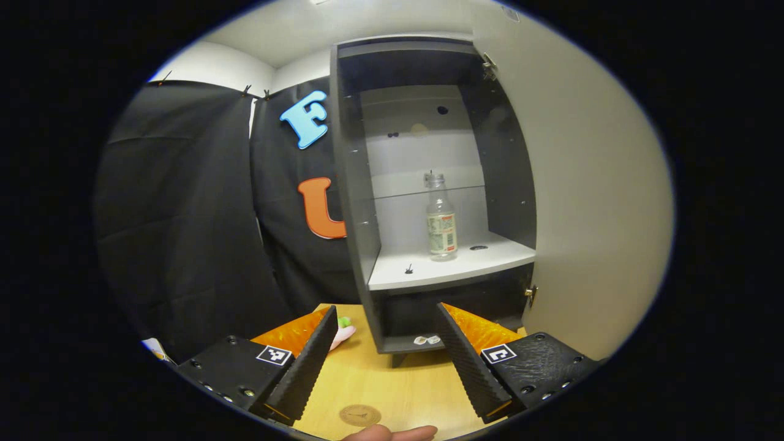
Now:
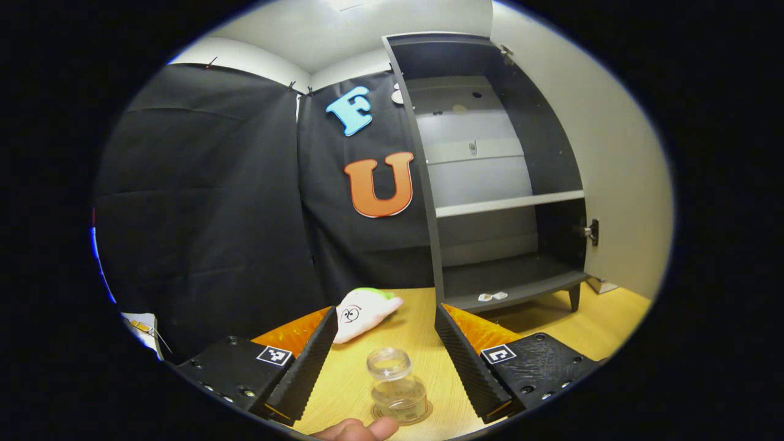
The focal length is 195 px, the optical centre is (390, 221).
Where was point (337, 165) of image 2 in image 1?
[291, 182]
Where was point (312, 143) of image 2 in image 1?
[265, 156]
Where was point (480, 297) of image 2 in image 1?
[416, 340]
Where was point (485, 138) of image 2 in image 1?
[443, 166]
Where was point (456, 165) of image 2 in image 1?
[406, 199]
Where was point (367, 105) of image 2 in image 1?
[323, 114]
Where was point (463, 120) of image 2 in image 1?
[421, 143]
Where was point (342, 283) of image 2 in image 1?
[306, 299]
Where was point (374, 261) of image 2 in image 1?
[332, 280]
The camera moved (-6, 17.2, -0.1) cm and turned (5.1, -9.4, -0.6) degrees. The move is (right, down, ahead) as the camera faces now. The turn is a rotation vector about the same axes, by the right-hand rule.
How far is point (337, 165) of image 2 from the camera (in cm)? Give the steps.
Match in image 1: (291, 182)
Lens distortion: too large to triangulate
Depth ≈ 85.6 cm
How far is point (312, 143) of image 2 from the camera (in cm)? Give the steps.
Match in image 1: (265, 156)
Lens distortion: too large to triangulate
Depth ≈ 88.8 cm
